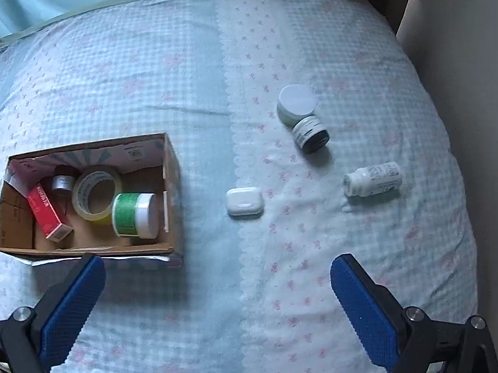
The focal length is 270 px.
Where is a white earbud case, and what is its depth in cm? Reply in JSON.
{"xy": [244, 202], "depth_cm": 40.7}
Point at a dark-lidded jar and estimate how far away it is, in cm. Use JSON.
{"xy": [310, 134], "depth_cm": 39.9}
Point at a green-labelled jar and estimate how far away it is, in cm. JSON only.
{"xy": [134, 216], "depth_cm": 35.0}
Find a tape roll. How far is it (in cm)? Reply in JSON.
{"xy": [94, 194], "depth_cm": 43.3}
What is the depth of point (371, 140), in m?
0.433
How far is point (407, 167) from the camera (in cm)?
40.8
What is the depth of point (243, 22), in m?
0.550
